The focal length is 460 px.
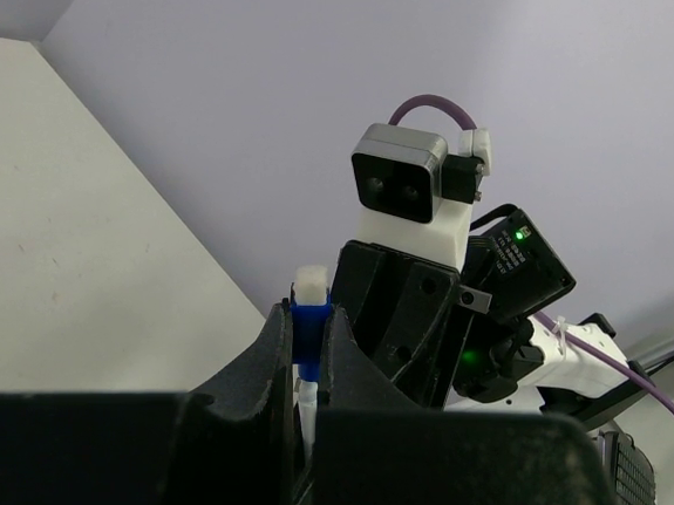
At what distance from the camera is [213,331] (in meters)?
0.666

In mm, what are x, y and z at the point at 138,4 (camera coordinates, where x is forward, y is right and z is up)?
(706, -306, 384)

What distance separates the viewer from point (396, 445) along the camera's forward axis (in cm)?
3.1

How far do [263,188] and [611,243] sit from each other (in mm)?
569

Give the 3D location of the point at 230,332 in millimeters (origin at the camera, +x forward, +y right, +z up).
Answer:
(696, -163, -122)

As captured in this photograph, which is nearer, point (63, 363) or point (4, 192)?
point (63, 363)

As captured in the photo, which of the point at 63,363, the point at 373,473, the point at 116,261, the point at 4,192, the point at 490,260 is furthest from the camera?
the point at 116,261

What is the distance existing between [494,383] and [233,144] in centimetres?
58.1

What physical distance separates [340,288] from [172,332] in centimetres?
43.9

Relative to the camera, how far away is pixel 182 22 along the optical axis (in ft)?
2.316

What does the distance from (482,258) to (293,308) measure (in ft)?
0.589

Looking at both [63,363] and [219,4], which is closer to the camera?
[63,363]

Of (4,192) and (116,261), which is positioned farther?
(116,261)

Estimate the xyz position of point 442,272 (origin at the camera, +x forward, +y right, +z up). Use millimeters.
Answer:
(207, 48, -9)

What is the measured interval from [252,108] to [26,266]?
404 millimetres

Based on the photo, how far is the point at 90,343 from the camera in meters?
0.484

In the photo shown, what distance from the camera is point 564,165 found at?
27.48 inches

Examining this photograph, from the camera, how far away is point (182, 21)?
70.5 centimetres

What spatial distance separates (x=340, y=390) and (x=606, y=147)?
2.443 ft

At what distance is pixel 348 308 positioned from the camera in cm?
21.6

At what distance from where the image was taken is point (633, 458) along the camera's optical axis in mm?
747

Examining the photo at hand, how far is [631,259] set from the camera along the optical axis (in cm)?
73.1

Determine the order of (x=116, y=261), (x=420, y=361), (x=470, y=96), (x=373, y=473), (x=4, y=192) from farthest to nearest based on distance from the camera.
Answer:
1. (x=470, y=96)
2. (x=116, y=261)
3. (x=4, y=192)
4. (x=420, y=361)
5. (x=373, y=473)
